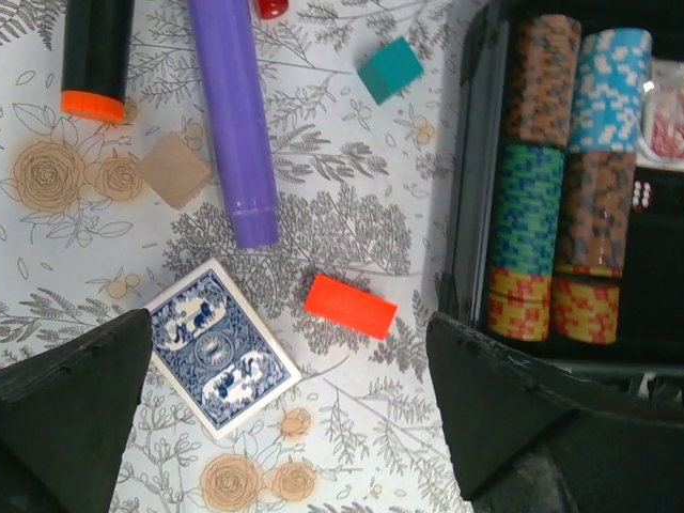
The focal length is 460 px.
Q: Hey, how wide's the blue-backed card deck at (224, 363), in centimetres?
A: 6.3
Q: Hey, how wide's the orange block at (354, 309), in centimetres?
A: 2.3
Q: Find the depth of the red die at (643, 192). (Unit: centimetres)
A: 28.9
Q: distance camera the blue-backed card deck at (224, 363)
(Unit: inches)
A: 10.6
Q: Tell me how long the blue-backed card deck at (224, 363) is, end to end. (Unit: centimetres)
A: 9.0
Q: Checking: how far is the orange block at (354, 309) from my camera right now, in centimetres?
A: 27.9
